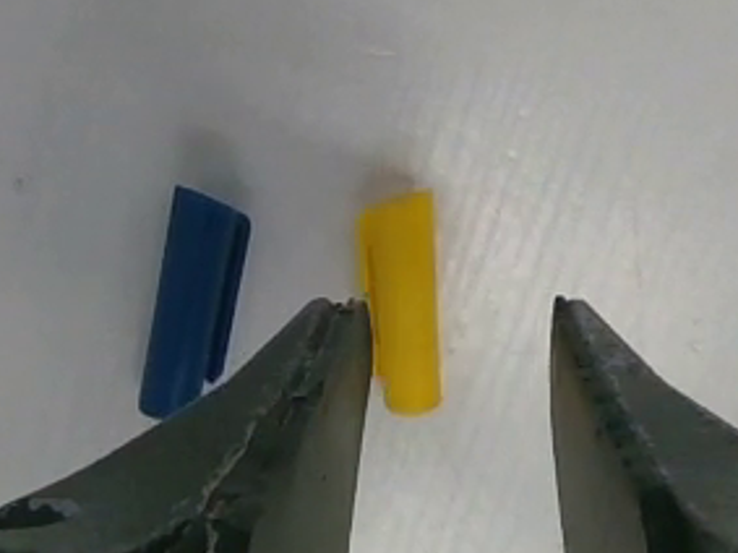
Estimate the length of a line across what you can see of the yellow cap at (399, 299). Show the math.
Actual span ≈ 4.1 cm
Edges: (395, 200), (404, 414)
Span in the image = sqrt((404 - 395)^2 + (414 - 200)^2) = 214 px
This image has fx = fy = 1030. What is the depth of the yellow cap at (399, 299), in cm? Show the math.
Depth = focal length * actual span / span in the image = 1030 * 4.1 / 214 = 19.7 cm
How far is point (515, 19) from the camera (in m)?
0.195
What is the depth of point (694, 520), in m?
0.069
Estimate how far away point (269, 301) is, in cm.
19.2
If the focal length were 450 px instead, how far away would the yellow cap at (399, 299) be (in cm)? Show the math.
Depth = focal length * actual span / span in the image = 450 * 4.1 / 214 = 8.6 cm
